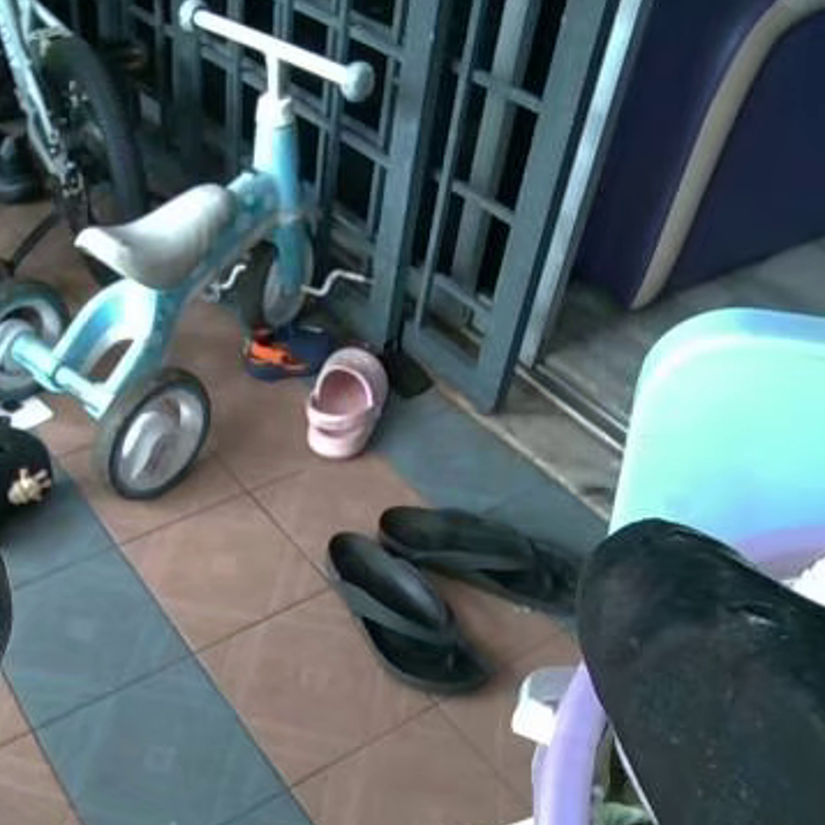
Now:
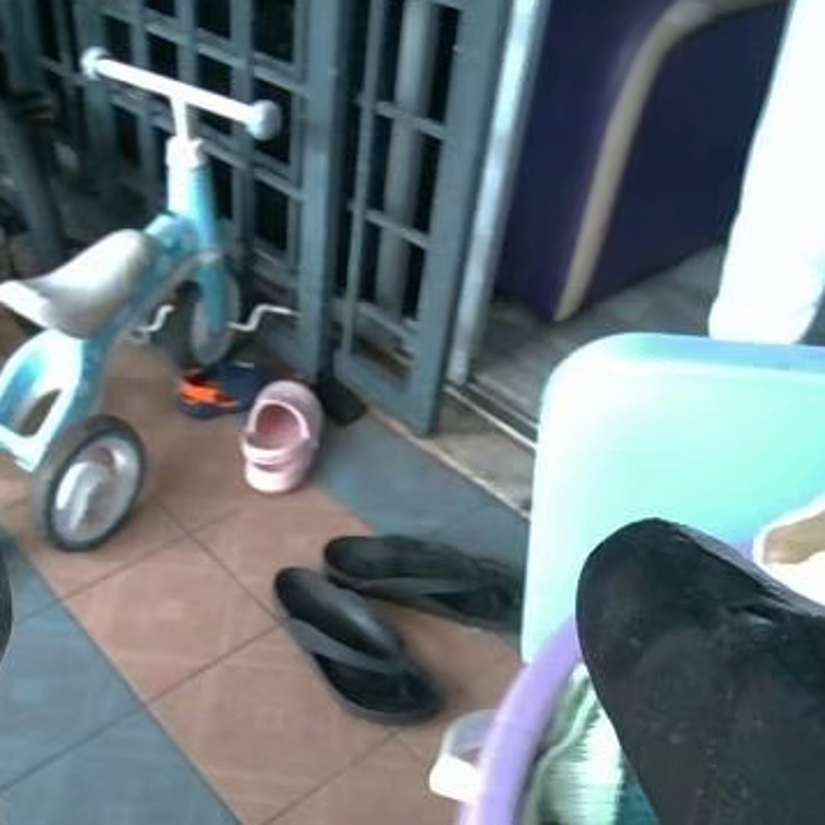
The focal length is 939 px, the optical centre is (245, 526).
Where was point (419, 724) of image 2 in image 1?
[461, 696]
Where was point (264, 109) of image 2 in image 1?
[359, 70]
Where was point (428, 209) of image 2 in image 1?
[516, 183]
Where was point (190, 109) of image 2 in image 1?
[283, 66]
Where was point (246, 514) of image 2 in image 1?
[305, 477]
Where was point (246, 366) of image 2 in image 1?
[314, 330]
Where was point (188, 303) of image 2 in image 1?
[263, 263]
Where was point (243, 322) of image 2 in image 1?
[316, 286]
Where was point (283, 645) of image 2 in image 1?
[333, 608]
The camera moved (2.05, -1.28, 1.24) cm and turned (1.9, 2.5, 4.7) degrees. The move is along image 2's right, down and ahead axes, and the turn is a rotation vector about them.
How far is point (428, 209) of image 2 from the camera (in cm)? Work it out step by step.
Same point in image 1: (516, 183)
Lens distortion: small
Without the rotation = (516, 183) rotated by (-1.9, -2.5, -4.7) degrees = (442, 203)
Shift in x = 442 - 428 = 14 px
Pixels from centre = 442 - 245 = 197 px
Depth = (focal length × move right - pixels from centre × move ahead) / shift = (939 × 2.05 - 197 × 1.24) / 14 = (1924.95 - 244.28) / 14 = 1680.67 / 14 = 120.0 cm
